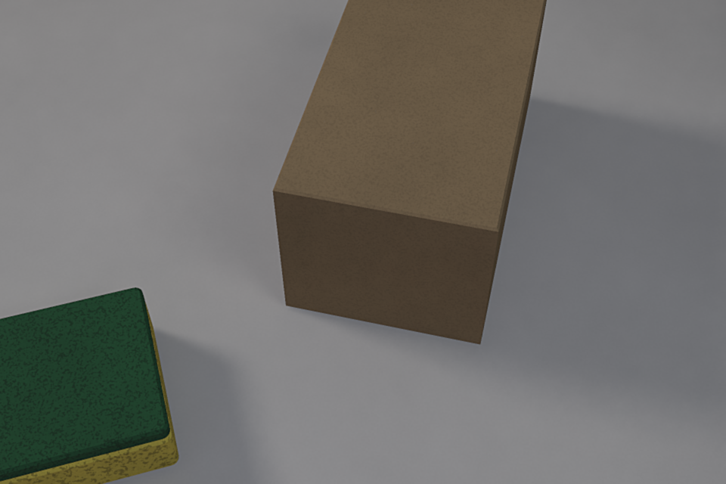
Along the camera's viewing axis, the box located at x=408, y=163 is 33.5 cm out.
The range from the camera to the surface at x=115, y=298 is 35.2 cm.
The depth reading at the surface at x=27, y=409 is 32.5 cm.
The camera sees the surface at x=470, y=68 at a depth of 36.4 cm.
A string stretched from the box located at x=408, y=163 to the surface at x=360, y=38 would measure 6.6 cm.
